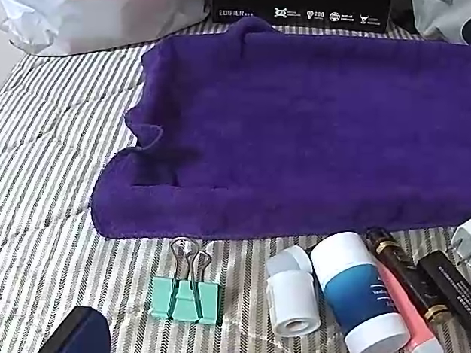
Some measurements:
For a person standing opposite the camera and facing it, which side of the white roll @ (293, 296) is the black bar @ (462, 296) on from their point of view, left or right? left
After releasing the black bar @ (462, 296), which way in the camera image should the wrist move to get to the blue-white bottle @ (360, 296), left or right? left
If you cut the photo vertically between the dark gold tube @ (405, 276) and the white roll @ (293, 296), would the white roll @ (293, 296) be on the right-hand piece? no
